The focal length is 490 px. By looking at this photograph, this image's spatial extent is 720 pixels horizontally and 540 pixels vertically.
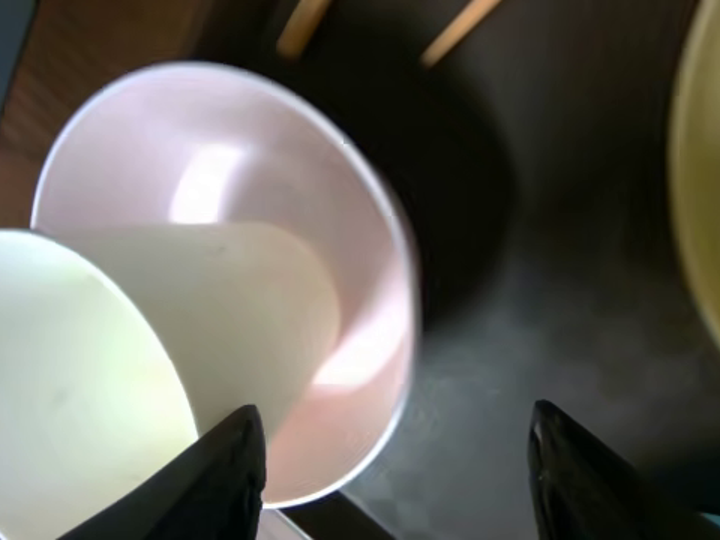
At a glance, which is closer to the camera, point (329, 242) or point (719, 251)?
point (719, 251)

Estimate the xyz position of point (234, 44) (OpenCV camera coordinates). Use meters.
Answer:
(-0.041, -0.075, 0.163)

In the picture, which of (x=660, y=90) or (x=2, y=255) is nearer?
(x=2, y=255)

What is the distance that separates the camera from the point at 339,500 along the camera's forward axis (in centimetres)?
18.9

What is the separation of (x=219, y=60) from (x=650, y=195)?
0.14 m

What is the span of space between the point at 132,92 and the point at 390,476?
0.484ft

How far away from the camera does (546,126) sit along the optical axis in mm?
134

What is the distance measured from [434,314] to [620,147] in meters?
0.07

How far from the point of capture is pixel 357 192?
15.1 cm

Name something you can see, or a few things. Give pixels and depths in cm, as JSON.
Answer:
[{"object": "white bowl", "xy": [258, 197], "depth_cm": 16.2}]

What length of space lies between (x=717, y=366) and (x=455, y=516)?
9.9 centimetres

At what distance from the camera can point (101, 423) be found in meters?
0.13

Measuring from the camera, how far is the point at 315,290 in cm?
15.4

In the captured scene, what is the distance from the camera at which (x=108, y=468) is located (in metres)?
0.13

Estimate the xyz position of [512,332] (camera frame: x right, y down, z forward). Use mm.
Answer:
(48, 19, 150)

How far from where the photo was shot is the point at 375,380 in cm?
15.3

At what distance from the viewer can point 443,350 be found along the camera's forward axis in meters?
0.16
